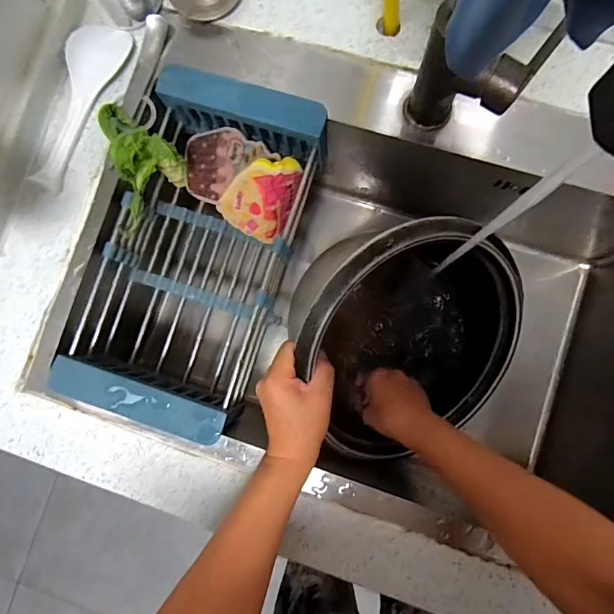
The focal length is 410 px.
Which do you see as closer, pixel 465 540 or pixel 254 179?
pixel 465 540

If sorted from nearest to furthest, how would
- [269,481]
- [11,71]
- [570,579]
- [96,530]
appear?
1. [570,579]
2. [269,481]
3. [11,71]
4. [96,530]

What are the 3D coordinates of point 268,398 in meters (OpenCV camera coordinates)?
(-0.035, 0.084, 0.380)

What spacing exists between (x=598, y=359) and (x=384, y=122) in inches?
16.47

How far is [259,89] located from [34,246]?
30.1 cm

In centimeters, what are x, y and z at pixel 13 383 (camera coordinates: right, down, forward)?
(-31.2, 8.1, 44.0)

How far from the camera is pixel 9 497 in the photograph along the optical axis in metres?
1.27

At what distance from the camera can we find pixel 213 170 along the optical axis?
1.629ft

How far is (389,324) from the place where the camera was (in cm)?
55.4

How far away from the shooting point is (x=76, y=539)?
1221 mm

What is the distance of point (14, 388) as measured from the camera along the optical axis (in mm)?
440

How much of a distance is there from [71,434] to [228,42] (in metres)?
0.46

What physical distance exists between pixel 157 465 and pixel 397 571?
0.26 meters

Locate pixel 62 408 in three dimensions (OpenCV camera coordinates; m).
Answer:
(-0.258, 0.107, 0.437)

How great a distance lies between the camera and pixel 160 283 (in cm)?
51.9

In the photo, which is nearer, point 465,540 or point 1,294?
point 465,540

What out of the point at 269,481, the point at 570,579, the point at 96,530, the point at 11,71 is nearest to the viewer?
the point at 570,579

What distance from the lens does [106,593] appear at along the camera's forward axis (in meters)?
1.19

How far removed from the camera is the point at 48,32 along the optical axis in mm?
444

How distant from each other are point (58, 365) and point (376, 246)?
1.155ft

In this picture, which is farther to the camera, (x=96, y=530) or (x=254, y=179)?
(x=96, y=530)

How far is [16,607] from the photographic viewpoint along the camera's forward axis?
122.0 cm

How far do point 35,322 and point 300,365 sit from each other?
29.6cm
